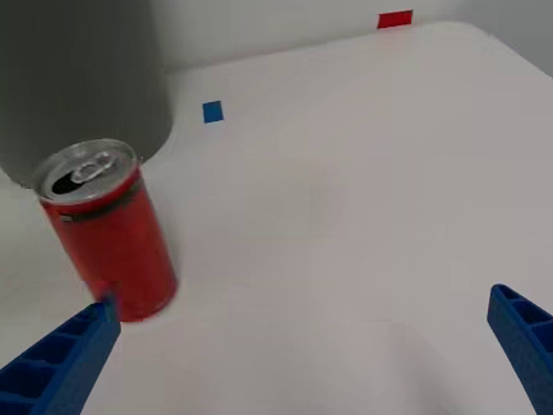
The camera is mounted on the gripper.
Prompt: Depth to the red can, please. Give it in cm.
Response: Roughly 26.1 centimeters from the viewpoint.

Prompt: how big is the red can lengthwise
Give it in cm.
Response: I make the red can about 11.2 centimeters.

Prompt: Looking at the red can, how wide is it? Give it in cm.
Response: Roughly 4.9 centimeters.

Prompt: Give me the range from the camera to the gray bin. Give it in cm.
Response: Estimated at 33.6 centimeters.

